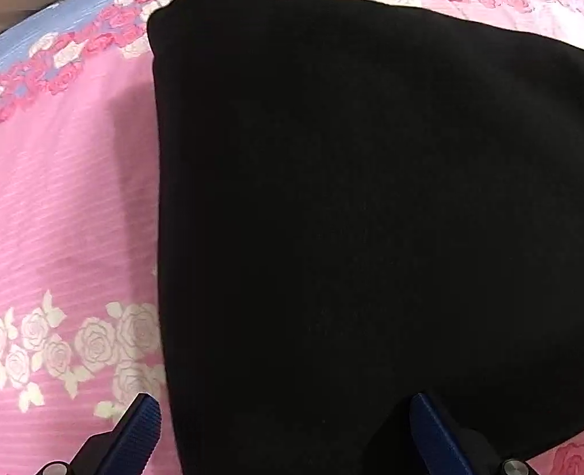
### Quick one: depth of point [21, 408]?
about 137 mm

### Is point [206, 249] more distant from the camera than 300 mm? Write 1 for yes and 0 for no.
0

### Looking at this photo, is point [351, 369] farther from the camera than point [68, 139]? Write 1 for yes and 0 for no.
0

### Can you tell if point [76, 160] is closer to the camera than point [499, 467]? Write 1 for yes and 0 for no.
0

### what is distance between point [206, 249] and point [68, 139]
about 153 mm

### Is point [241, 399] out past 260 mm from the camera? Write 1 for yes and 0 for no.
0

